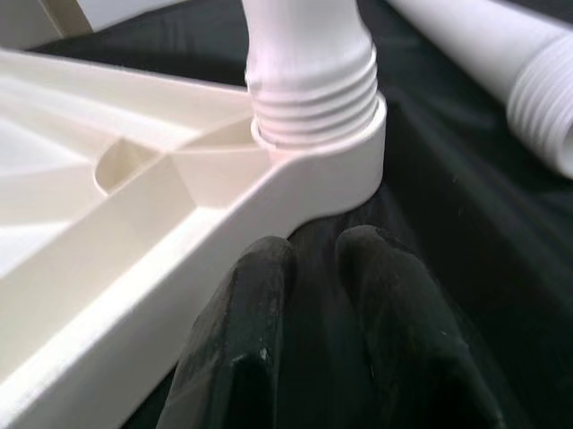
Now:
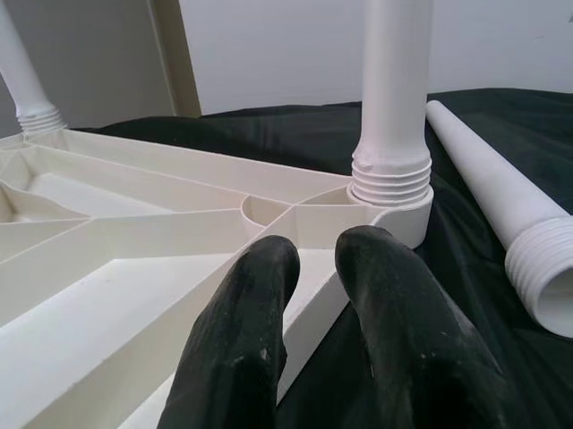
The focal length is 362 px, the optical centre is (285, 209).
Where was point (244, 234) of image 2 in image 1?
[188, 156]
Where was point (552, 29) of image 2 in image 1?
out of view
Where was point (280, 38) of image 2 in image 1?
out of view
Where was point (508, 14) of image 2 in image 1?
out of view
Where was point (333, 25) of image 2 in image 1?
out of view
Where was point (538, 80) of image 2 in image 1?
out of view
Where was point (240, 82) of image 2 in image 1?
out of view
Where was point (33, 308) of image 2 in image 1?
out of view
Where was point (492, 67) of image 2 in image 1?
out of view
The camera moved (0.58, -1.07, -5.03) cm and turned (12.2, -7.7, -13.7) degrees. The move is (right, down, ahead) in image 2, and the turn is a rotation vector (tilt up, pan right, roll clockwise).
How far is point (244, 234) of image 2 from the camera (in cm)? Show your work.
Match in image 1: (188, 156)
Lens distortion: small
Without the rotation = (188, 156) rotated by (-12.2, 7.7, 13.7) degrees = (245, 218)
Disparity in y = 218 - 234 = -16 px
Pixels from centre = 218 - 209 = 9 px
Depth = (focal length · move down - pixels from centre · move ahead) / disparity = (362 · (-1.07) - 9 · (-5.03)) / (-16) = (-387.34 - (-45.27)) / (-16) = -342.07 / (-16) = 21.4 cm
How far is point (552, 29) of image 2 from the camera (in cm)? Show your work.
Match in image 1: out of view, so can't triangulate
Depth ≈ 45.0 cm
